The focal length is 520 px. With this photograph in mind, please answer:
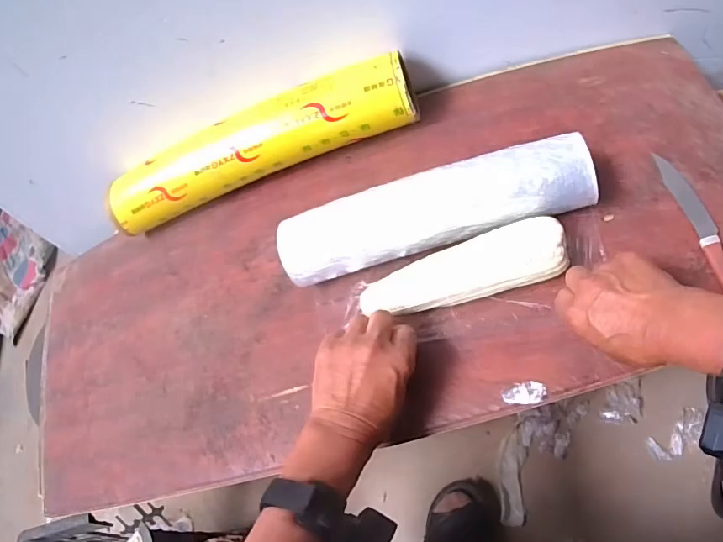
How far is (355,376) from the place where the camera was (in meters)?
0.392

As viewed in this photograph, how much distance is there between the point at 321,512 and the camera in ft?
1.041

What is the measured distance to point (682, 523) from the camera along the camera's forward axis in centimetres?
50.8

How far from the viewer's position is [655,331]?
298 millimetres

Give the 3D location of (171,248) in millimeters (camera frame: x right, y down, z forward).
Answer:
(-256, -35, 662)

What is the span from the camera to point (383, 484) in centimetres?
70.8

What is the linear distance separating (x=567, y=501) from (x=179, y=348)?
52.8 centimetres

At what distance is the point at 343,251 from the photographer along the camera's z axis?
1.623 feet

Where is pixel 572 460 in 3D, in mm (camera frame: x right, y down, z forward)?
(275, 252, 611)

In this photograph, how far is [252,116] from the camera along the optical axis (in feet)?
1.858

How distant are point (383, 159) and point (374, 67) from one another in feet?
0.354

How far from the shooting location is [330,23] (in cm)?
52.5

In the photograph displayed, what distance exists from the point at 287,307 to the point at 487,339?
0.711ft

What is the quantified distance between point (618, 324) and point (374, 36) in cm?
41.6

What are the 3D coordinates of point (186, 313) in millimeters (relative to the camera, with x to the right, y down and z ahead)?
(-213, 45, 599)

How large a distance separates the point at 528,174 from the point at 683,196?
0.160m

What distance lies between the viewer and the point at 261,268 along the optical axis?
57.9 cm
